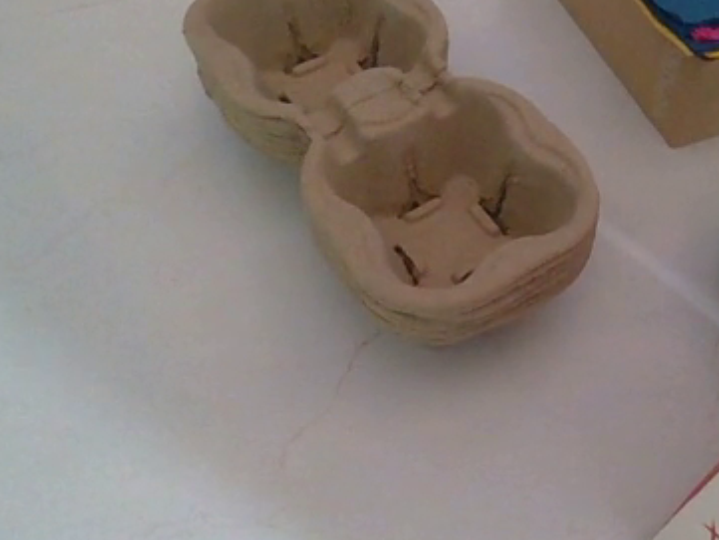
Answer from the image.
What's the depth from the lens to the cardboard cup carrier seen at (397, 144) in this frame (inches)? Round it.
13in

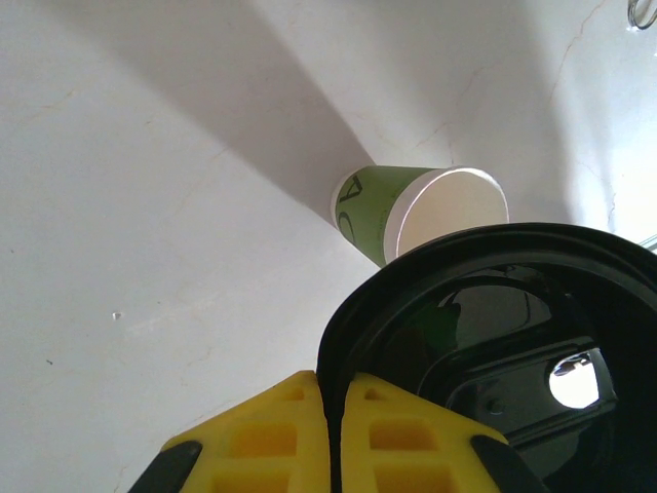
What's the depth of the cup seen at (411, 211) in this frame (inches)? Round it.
9in

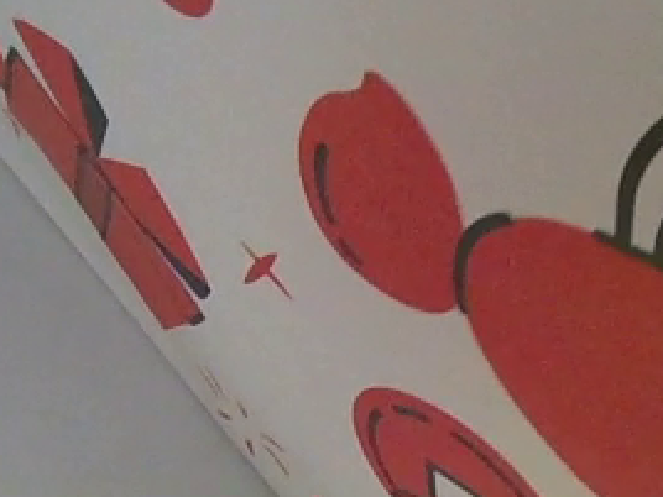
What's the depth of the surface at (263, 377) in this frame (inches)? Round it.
6in

